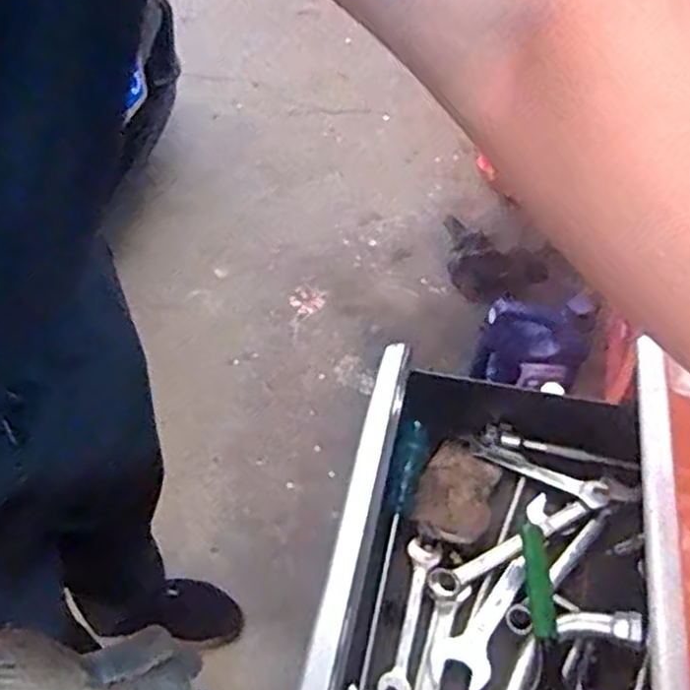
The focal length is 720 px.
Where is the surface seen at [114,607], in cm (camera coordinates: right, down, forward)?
(-38.0, 43.3, 117.3)

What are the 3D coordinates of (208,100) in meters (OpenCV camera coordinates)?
(-0.517, -0.918, 2.693)

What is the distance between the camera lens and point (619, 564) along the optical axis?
669 millimetres

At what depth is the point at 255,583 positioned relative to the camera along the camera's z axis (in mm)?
1451

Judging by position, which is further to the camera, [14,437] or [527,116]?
[14,437]

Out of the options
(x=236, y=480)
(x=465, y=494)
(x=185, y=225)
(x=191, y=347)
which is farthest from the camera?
(x=185, y=225)

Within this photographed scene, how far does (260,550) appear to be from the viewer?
4.897 ft

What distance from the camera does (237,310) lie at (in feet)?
6.534

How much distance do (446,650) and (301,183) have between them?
200.4cm

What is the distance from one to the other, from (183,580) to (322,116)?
1.832m

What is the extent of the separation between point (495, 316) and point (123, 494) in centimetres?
92.7

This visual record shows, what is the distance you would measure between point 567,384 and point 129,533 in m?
0.925

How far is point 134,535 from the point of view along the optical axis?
127.4 centimetres

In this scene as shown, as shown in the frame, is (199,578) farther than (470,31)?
Yes

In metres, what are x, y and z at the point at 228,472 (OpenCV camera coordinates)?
(-0.262, 0.287, 1.610)

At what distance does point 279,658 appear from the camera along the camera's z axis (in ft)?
4.465

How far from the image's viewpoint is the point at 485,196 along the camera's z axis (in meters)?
2.300

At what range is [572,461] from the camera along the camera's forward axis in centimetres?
72.8

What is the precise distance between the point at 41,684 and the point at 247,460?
1217 mm

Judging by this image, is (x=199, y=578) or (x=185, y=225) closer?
(x=199, y=578)

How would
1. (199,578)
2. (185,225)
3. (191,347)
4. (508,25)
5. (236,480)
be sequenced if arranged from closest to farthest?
(508,25) < (199,578) < (236,480) < (191,347) < (185,225)

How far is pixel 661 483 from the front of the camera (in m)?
0.545

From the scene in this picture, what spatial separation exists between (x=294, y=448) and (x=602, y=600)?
1068 mm
